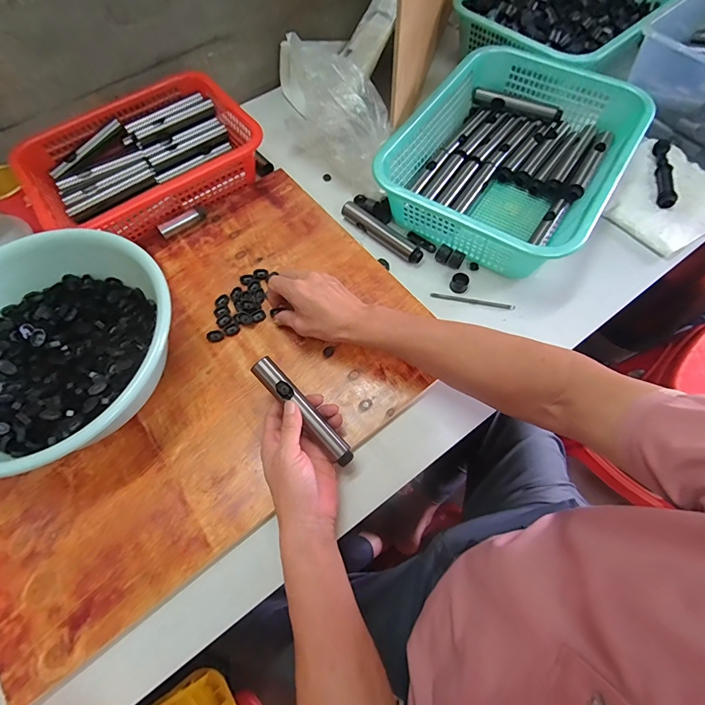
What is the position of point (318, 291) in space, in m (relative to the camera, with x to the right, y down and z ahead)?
(-0.040, -0.073, 0.464)

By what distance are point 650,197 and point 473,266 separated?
1.044 feet

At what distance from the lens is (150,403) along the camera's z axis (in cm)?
49.3

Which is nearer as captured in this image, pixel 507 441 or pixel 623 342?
pixel 507 441

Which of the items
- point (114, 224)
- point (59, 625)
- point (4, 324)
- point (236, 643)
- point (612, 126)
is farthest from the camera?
point (236, 643)

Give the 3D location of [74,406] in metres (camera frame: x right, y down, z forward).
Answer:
(-0.335, 0.065, 0.465)

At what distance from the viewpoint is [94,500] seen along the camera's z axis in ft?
1.462

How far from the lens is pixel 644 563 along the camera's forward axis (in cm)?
25.2

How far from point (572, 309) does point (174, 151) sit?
67.5 cm

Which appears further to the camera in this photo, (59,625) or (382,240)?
(382,240)

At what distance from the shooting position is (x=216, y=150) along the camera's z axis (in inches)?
26.31

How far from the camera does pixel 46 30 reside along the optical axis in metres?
0.537

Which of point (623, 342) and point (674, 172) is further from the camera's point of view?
point (623, 342)

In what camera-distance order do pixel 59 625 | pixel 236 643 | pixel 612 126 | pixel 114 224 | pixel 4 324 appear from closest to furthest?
1. pixel 59 625
2. pixel 4 324
3. pixel 114 224
4. pixel 612 126
5. pixel 236 643

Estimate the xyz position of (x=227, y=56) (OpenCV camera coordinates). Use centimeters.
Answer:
(-22.3, -53.1, 69.3)

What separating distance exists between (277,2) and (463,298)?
0.620m

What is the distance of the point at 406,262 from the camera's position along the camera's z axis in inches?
23.08

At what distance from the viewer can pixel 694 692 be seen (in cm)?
17.5

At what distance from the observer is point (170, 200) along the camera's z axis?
1.916ft

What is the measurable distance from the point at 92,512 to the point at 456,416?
0.437m

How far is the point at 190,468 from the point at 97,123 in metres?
0.590

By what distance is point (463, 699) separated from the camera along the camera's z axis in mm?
296

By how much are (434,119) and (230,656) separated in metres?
1.228
